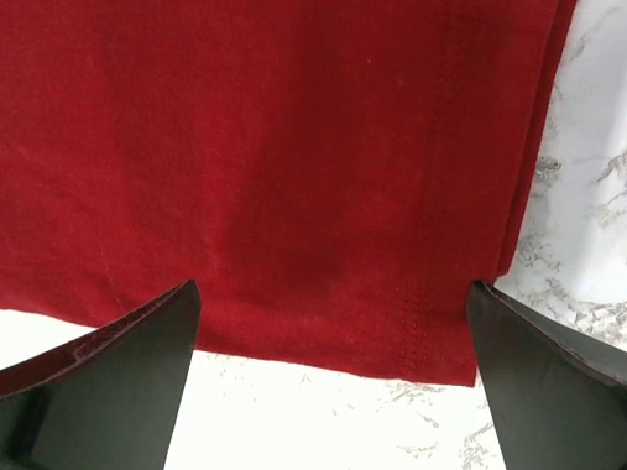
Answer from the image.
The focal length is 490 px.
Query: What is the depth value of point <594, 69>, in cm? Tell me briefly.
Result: About 11.6 centimetres from the camera.
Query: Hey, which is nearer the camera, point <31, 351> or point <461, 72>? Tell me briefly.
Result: Point <461, 72> is nearer the lens.
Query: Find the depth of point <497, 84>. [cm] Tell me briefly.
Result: About 12.1 centimetres.
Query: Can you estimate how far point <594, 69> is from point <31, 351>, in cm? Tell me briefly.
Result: Around 23.3 centimetres.
